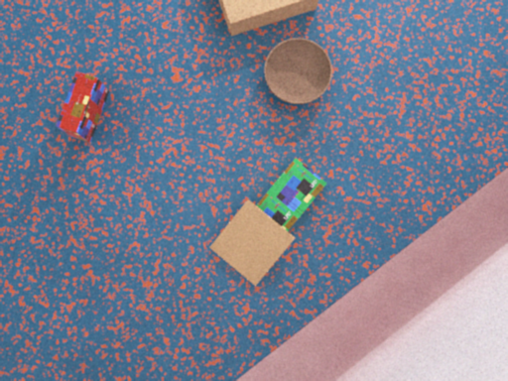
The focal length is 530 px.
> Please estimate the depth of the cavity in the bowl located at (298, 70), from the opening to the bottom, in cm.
2.3 cm
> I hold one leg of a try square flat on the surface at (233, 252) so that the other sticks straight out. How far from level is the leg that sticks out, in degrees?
76°
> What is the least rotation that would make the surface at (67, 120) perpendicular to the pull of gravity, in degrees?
0°
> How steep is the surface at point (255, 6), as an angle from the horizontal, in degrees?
0°
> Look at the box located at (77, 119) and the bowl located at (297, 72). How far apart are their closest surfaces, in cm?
21.5 cm
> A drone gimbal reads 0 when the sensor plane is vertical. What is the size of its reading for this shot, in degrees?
83°
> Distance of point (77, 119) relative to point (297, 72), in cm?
30.0 cm
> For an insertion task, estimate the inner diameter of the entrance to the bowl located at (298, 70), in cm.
8.7 cm
